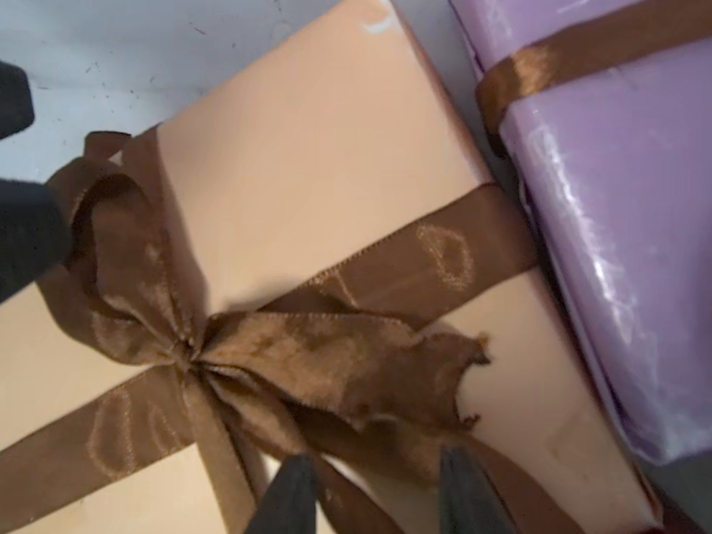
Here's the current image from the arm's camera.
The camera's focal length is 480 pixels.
[request] How much further along its pointing direction must the tool tip go to reach the level of the lilac box at <659, 82>? Answer in a sentence.
[reply] Looking down the gripper's axis, the fingertips are behind the lilac box at <659, 82> by 2.6 cm.
[request] To get the tool pointing straight at the lilac box at <659, 82>, which way do I go and by how much? Answer in a sentence.
[reply] Pointing the fingers straight at the lilac box at <659, 82> calls for a shift of 5.2 cm right and 6.7 cm up.
[request] distance gripper fingertips→the brown ribbon bow at <211, 351>? Answer in a sentence.
[reply] The gap from the gripper tips to the brown ribbon bow at <211, 351> is around 4.7 cm.
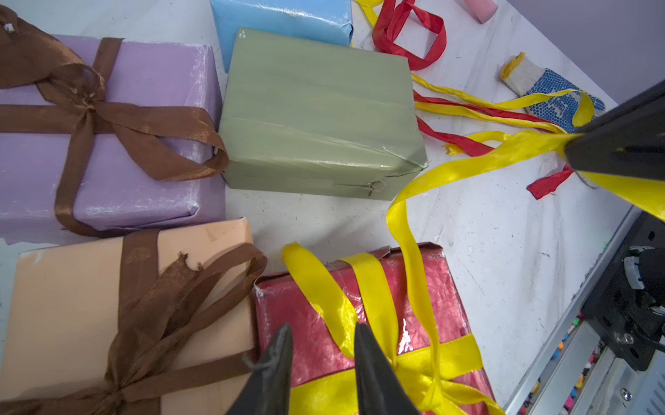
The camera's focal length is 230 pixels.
[request] How much further along its pointing direction must the tool tip go to reach the level of the green box at <316, 107>? Answer in a sentence.
[reply] Looking down the gripper's axis, the fingertips are behind the green box at <316, 107> by 15.3 cm.
[request] To get the tool pointing straight at the tied brown bow at <87, 103>, which way do I go and by how much? Answer in a sentence.
[reply] Pointing the fingers straight at the tied brown bow at <87, 103> calls for a shift of 15.3 cm left and 7.4 cm up.
[request] distance gripper fingertips→the orange box at <65, 287>? Answer in a sentence.
[reply] The gap from the gripper tips to the orange box at <65, 287> is around 15.5 cm.
